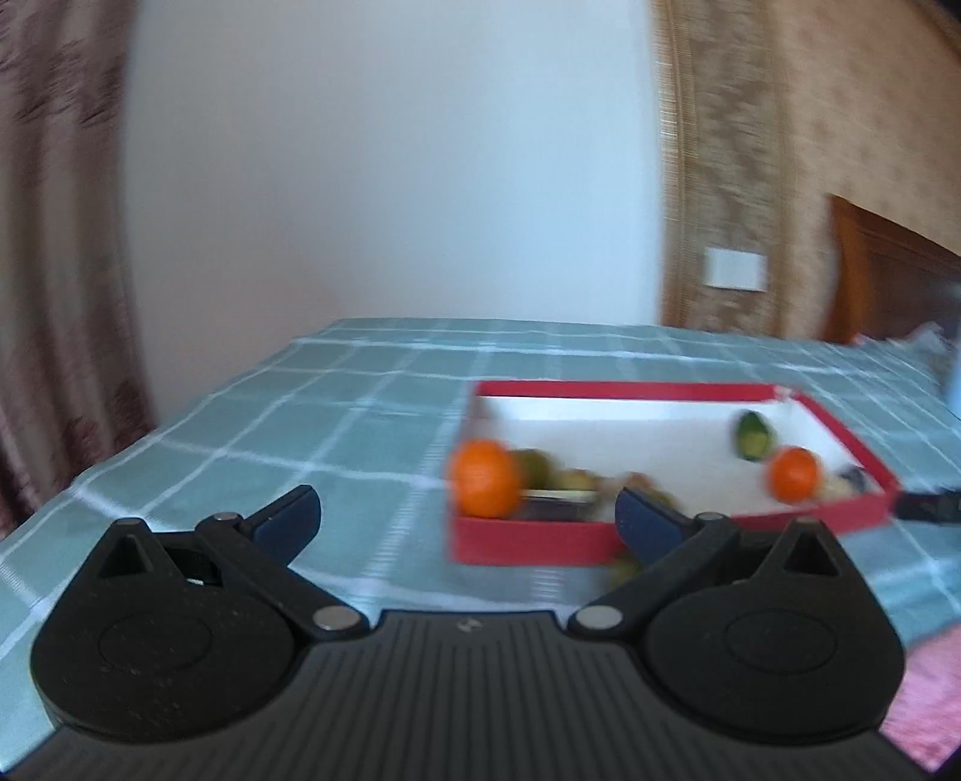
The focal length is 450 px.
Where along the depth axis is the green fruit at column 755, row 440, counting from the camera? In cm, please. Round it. about 30 centimeters
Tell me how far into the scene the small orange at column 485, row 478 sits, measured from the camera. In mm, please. about 211 millimeters
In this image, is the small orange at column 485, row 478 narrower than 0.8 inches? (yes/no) no
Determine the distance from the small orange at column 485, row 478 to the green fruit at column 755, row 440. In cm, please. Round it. about 24 centimeters
